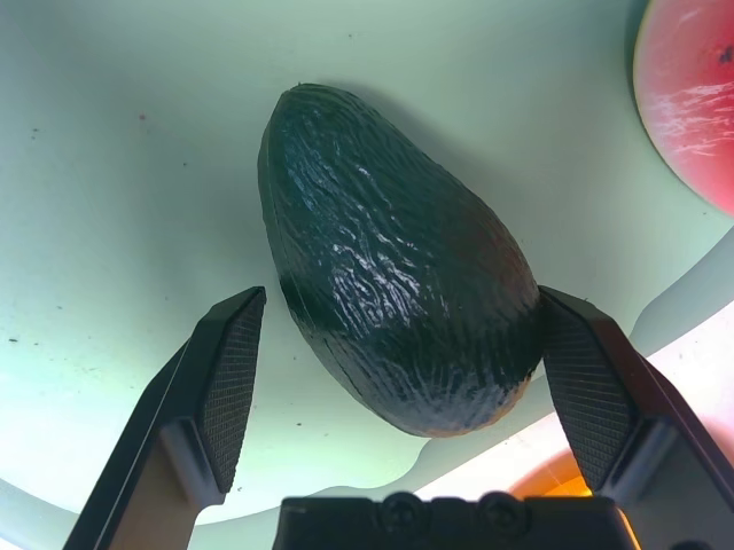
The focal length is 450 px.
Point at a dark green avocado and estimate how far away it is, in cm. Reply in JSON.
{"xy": [395, 298], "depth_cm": 9.7}
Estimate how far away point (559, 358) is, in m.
0.109
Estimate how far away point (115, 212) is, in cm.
11.4
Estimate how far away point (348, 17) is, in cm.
11.0
